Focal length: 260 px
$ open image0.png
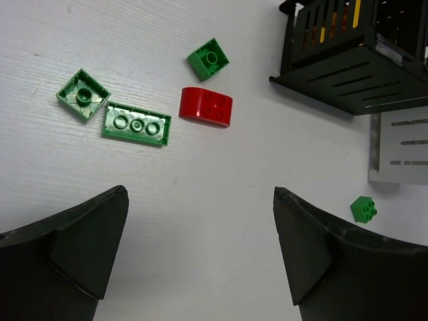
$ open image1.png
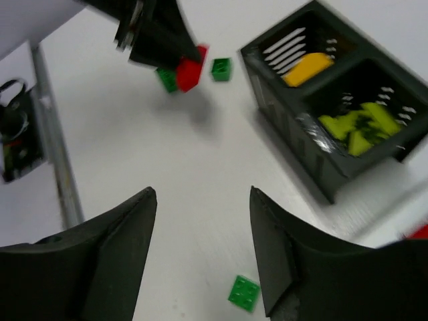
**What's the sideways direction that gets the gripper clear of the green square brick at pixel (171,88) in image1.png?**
Right

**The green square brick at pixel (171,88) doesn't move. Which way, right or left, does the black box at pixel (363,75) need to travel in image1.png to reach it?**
Left

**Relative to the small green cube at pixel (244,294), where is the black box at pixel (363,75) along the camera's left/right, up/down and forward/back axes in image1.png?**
0.118 meters right / 0.251 meters up / 0.047 meters back

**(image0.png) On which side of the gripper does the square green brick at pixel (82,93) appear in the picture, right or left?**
Left

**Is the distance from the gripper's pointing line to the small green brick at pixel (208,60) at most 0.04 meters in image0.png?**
Yes

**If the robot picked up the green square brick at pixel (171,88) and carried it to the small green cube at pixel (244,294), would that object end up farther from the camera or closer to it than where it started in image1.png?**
Closer

